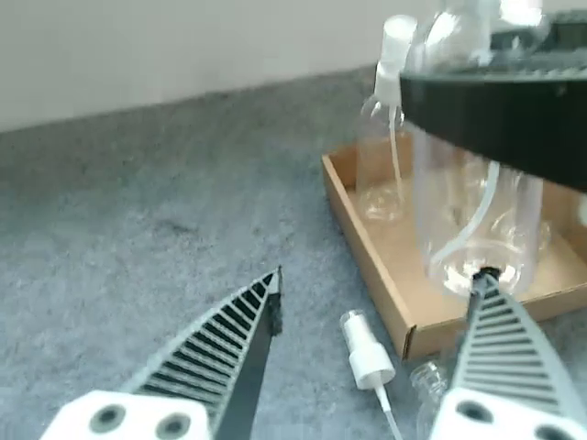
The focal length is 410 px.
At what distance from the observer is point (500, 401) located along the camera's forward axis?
0.072m

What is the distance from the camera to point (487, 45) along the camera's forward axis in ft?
0.409

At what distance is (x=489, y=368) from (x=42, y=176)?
430 mm

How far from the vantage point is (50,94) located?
1.444 ft

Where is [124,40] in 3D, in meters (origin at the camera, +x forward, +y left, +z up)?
(0.412, 0.167, 0.177)

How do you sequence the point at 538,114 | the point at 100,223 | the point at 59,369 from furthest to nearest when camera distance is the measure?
the point at 100,223
the point at 59,369
the point at 538,114

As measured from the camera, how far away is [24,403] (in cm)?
25.7

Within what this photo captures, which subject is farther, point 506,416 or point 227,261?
point 227,261

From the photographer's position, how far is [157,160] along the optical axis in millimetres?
397

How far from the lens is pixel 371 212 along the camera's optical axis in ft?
1.055

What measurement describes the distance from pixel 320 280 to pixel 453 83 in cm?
20.3

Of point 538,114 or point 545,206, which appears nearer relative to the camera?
point 538,114

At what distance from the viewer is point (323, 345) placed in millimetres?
261

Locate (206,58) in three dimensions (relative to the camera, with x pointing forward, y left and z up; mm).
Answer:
(435, 90, 168)

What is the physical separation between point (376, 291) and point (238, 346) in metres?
0.168

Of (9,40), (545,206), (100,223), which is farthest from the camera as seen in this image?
(9,40)

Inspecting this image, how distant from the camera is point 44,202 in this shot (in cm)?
37.7

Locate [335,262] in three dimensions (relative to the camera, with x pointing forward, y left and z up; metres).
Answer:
(0.300, -0.031, -0.032)

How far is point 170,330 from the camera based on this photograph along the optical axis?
0.279 m

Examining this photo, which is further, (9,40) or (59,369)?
(9,40)

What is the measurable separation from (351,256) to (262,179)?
0.113m

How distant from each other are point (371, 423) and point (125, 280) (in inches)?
7.82

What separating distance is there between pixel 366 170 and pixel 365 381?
138mm
